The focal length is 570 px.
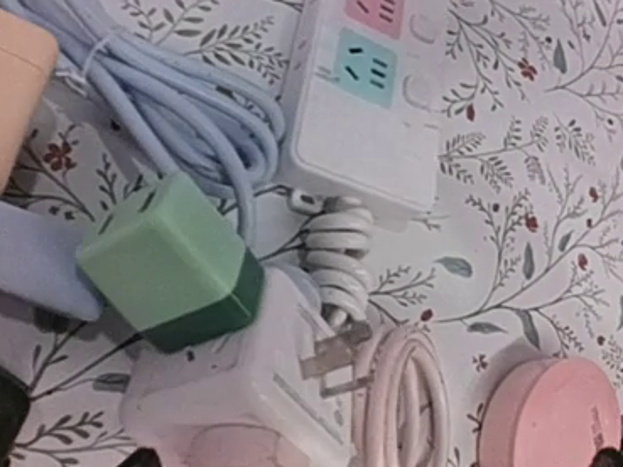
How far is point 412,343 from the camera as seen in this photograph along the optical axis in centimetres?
22.9

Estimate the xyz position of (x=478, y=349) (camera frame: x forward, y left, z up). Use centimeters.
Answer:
(30.4, -9.1, -6.5)

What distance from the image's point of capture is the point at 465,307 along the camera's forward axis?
0.30 meters

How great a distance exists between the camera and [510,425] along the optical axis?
27.3 cm

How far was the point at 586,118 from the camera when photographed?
1.320ft

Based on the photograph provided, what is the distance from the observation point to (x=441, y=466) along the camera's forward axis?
266 mm

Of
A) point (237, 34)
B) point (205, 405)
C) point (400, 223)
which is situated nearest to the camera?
point (205, 405)

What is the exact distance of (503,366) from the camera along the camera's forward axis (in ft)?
1.02

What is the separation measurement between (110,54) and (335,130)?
102mm

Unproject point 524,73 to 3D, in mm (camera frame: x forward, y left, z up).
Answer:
(375, -149, 113)

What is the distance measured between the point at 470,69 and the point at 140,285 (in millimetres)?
266

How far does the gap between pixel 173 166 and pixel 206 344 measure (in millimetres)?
70

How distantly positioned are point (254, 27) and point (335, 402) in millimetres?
187

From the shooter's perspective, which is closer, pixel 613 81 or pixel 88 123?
pixel 88 123

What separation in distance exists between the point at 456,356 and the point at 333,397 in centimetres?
13.0

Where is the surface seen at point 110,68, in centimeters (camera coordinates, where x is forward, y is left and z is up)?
(20.6, 7.8, 6.2)

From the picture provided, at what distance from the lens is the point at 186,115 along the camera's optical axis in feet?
0.69

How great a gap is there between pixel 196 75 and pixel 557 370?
23.7 cm

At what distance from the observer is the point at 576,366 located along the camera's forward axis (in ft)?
0.97

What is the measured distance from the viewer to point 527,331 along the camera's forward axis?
0.32m

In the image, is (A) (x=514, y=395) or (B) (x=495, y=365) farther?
(B) (x=495, y=365)

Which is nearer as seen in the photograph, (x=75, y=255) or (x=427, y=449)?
(x=75, y=255)

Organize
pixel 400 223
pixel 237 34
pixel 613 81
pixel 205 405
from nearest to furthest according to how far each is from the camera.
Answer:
pixel 205 405 < pixel 237 34 < pixel 400 223 < pixel 613 81
